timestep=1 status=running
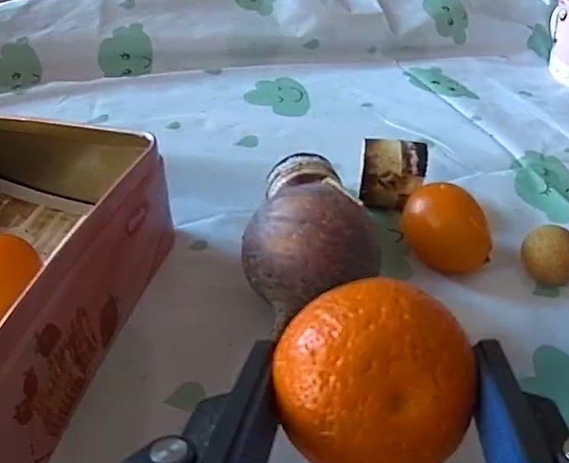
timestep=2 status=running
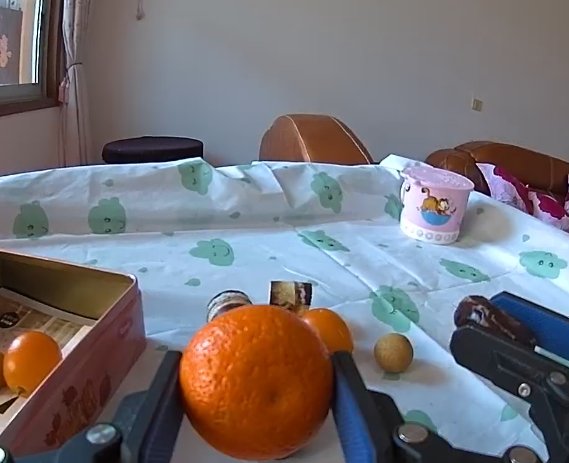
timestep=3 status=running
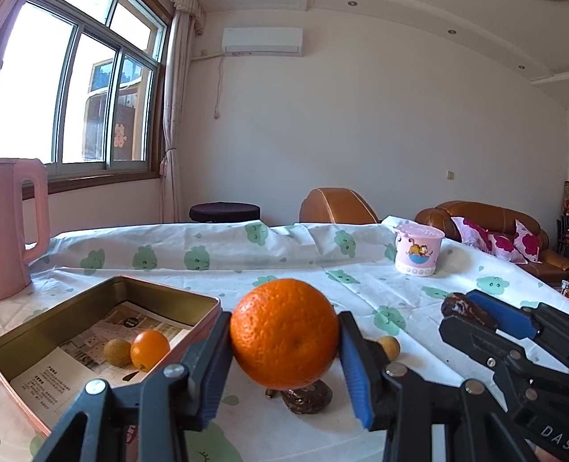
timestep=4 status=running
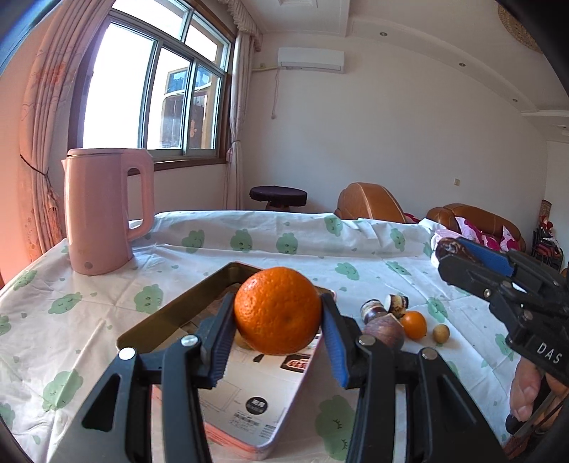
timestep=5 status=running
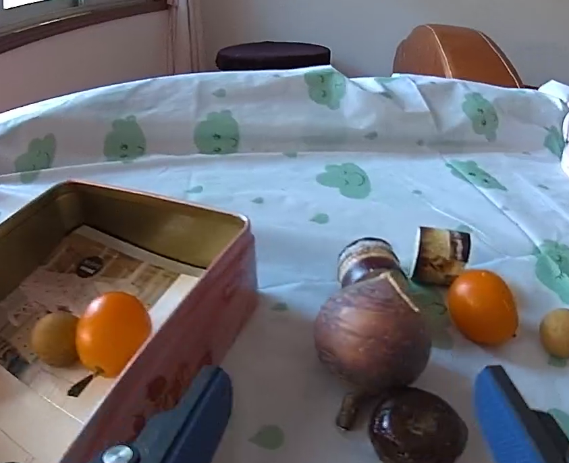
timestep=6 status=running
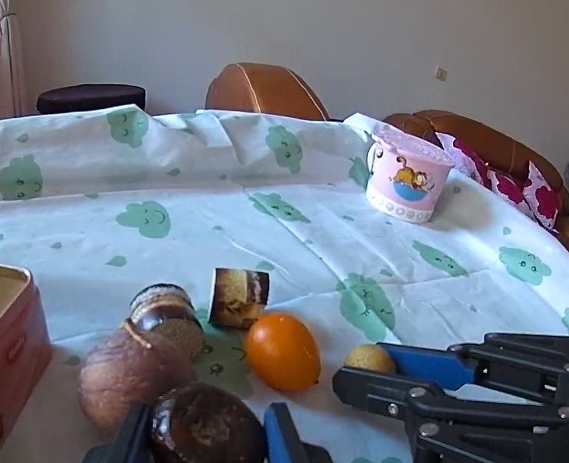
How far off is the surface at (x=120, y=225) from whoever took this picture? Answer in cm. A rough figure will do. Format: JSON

{"estimate_cm": 29}

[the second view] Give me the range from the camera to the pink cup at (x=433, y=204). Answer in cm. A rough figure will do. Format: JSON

{"estimate_cm": 46}

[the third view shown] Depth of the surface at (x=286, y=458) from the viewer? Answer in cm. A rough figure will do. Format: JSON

{"estimate_cm": 13}

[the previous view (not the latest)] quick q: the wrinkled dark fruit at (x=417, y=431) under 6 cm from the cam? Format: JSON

{"estimate": false}

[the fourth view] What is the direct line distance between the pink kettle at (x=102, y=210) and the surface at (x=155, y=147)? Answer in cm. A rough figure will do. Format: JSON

{"estimate_cm": 139}

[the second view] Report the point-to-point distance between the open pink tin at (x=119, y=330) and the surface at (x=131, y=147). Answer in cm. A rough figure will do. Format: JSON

{"estimate_cm": 203}

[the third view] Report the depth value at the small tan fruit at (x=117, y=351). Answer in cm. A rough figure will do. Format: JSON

{"estimate_cm": 19}

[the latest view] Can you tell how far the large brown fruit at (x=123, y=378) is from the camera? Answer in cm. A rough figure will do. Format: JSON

{"estimate_cm": 11}

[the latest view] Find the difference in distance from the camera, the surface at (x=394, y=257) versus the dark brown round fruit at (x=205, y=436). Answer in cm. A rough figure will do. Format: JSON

{"estimate_cm": 25}

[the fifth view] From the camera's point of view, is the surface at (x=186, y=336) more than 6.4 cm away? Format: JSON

{"estimate": true}

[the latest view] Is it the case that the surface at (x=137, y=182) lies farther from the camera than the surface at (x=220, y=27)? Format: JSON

{"estimate": false}

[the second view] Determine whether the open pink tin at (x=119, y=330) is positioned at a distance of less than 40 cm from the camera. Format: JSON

{"estimate": true}

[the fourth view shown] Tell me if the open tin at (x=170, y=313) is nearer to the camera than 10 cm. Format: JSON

{"estimate": false}

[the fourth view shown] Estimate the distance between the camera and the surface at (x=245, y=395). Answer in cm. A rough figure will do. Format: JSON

{"estimate_cm": 16}

